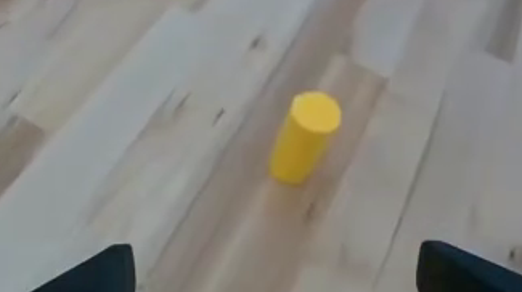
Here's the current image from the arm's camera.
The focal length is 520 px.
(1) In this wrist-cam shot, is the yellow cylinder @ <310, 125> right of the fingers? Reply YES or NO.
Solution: YES.
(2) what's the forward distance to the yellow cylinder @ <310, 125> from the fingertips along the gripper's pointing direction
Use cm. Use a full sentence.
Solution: Along where the gripper points, the separation between its tips and the yellow cylinder @ <310, 125> is 18.7 centimetres.
